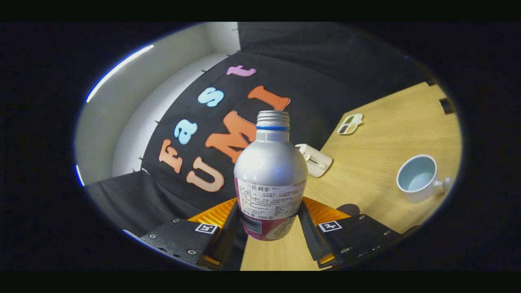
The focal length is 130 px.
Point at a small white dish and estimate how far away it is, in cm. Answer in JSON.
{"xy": [350, 123], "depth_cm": 50.5}
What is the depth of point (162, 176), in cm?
105.0
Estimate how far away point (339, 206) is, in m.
0.337
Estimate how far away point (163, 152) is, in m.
1.008
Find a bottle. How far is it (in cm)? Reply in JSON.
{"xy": [270, 179], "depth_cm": 9.2}
